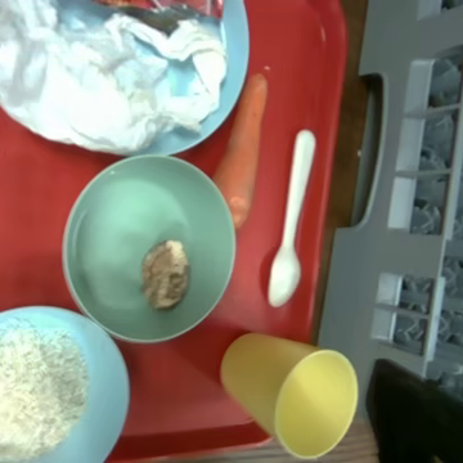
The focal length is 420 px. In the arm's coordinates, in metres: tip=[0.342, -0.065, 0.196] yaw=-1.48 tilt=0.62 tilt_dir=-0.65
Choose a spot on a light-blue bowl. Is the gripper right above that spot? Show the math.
Light-blue bowl: at (88, 444)
Going straight down, the gripper lands at: (38, 277)
Gap right in the image ≈ 0.026 m
Gap up in the image ≈ -0.104 m
Image right, in the arm's axes = (cos(yaw), sin(yaw)) = (cos(-1.48), sin(-1.48)) = (0.091, -0.996)
Image up, in the arm's axes = (-sin(yaw), cos(yaw)) = (0.996, 0.091)
Move = gap right × image right + gap up × image up = 0.026 × (0.091, -0.996) + (-0.104) × (0.996, 0.091) = (-0.101, -0.035) m
Target = tip + move = (0.342, -0.065) + (-0.101, -0.035) = (0.241, -0.100) m
Length of the move = √((-0.101)² + (-0.035)²) = 0.107 m
Lined up (within 0.02 m)? 0.107 ≥ 0.02, so no
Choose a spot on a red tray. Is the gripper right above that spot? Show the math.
Red tray: at (19, 175)
Going straight down, the gripper lands at: (38, 277)
Gap right in the image ≈ -0.012 m
Gap up in the image ≈ 0.068 m
Image right, in the arm's axes = (cos(yaw), sin(yaw)) = (cos(-1.48), sin(-1.48)) = (0.091, -0.996)
Image up, in the arm's axes = (-sin(yaw), cos(yaw)) = (0.996, 0.091)
Move = gap right × image right + gap up × image up = -0.012 × (0.091, -0.996) + 0.068 × (0.996, 0.091) = (0.067, 0.018) m
Target = tip + move = (0.342, -0.065) + (0.067, 0.018) = (0.409, -0.047) m
Length of the move = √(0.067² + 0.018²) = 0.069 m
Lined up (within 0.02 m)? 0.069 ≥ 0.02, so no
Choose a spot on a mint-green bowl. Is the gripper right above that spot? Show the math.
Mint-green bowl: at (151, 201)
Going straight down, the gripper lands at: (38, 277)
Gap right in the image ≈ 0.079 m
Gap up in the image ≈ 0.054 m
Image right, in the arm's axes = (cos(yaw), sin(yaw)) = (cos(-1.48), sin(-1.48)) = (0.091, -0.996)
Image up, in the arm's axes = (-sin(yaw), cos(yaw)) = (0.996, 0.091)
Move = gap right × image right + gap up × image up = 0.079 × (0.091, -0.996) + 0.054 × (0.996, 0.091) = (0.061, -0.074) m
Target = tip + move = (0.342, -0.065) + (0.061, -0.074) = (0.403, -0.139) m
Length of the move = √(0.061² + (-0.074)²) = 0.096 m
Lined up (within 0.02 m)? 0.096 ≥ 0.02, so no
